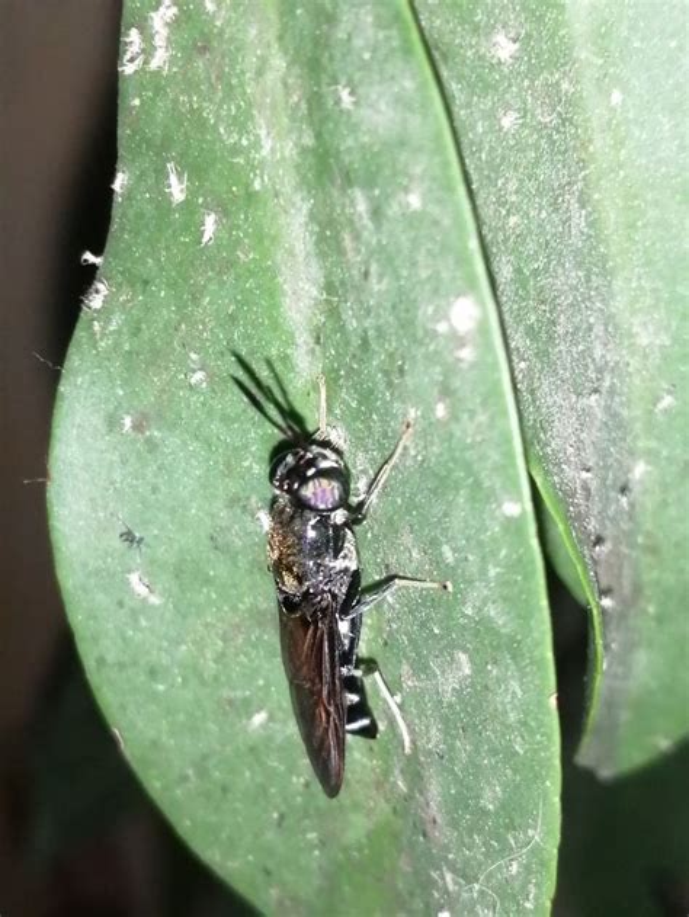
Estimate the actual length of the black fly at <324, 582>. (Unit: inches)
around 0.8 inches
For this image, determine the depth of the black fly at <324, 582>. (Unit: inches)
around 3.3 inches
